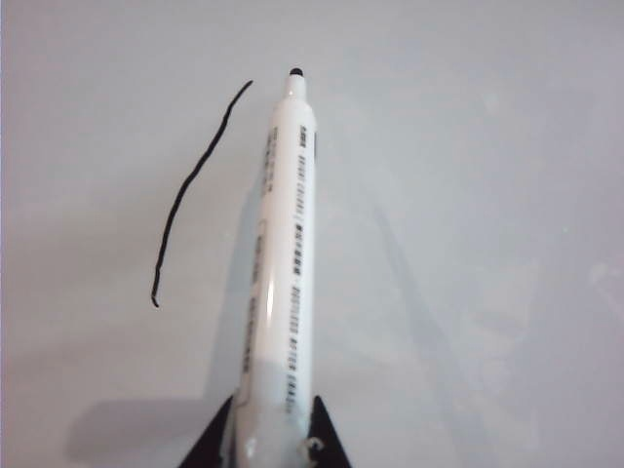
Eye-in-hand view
* **the surface at <365, 370> distance from the surface at <77, 421>:** 17 centimeters.
* **greater camera distance (the surface at <365, 370>, the surface at <77, 421>):** The surface at <77, 421>.
* **camera depth of the surface at <141, 57>:** 22 centimeters.
* **straight-line distance the surface at <31, 102> to the surface at <111, 118>:** 4 centimeters.
* **the surface at <93, 64> depth estimate:** 22 centimeters.
* **Euclidean distance the surface at <133, 136> to the surface at <93, 64>:** 4 centimeters.
* **the surface at <31, 102> camera distance:** 22 centimeters.
